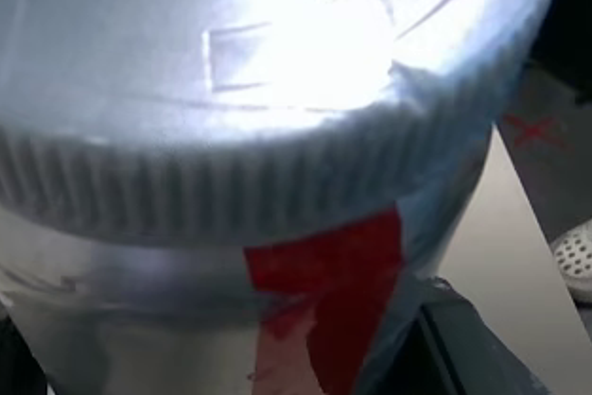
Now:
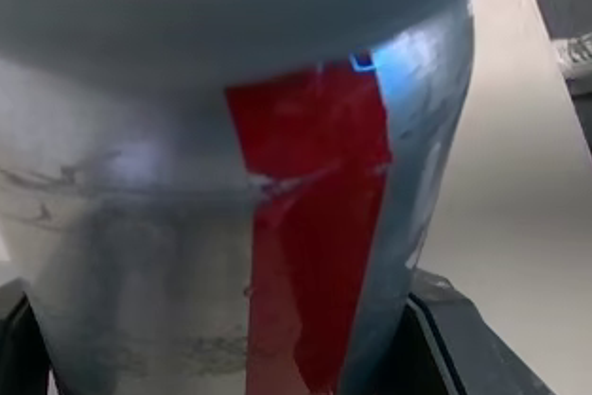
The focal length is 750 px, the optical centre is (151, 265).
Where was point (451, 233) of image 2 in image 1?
hidden
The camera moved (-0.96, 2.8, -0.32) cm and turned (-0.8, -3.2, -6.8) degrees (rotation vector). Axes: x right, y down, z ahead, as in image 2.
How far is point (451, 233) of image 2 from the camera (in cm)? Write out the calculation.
In image 1: hidden, so can't triangulate
Depth by eye: about 29.6 cm
